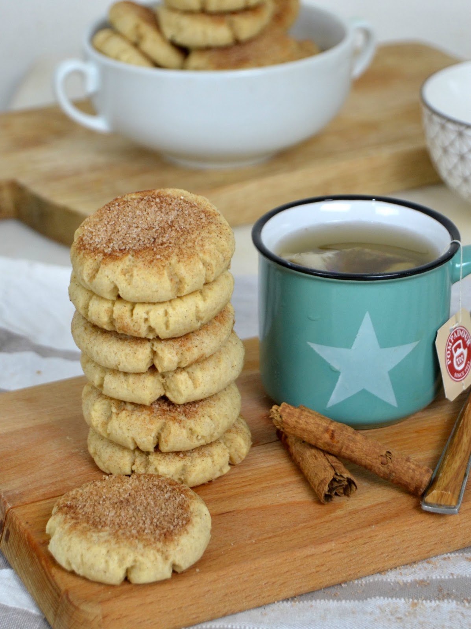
**Question:** Determine whether the tea bag at x=350, y=260 is located at a distance greater than 30 centimetres from the camera.
**Answer:** yes

**Question:** How far into the scene is pixel x=115, y=514, counting from the camera? No need to be exact.
**Answer:** 50 centimetres

**Question:** I'd like the distance from the camera to the cinnamon stick at x=352, y=446. No need to be exact.
**Answer:** 55 centimetres

**Question:** What distance is there between the cookie at x=153, y=313 and the tea bag at x=350, y=260? No need to be exact.
**Answer:** 11 centimetres

**Question:** How far from the camera would you say the cinnamon sugar topped cookie at x=152, y=246 is? No need to be exact.
**Answer:** 51 centimetres

**Question:** Find the distance between the cookie at x=153, y=313 and the camera. No need to be exact.
**Answer:** 50 centimetres

**Question:** If I drew a straight line from the cinnamon stick at x=352, y=446 to the cinnamon sugar topped cookie at x=152, y=246, how long would it be? No need to be exact.
**Answer:** 12 centimetres

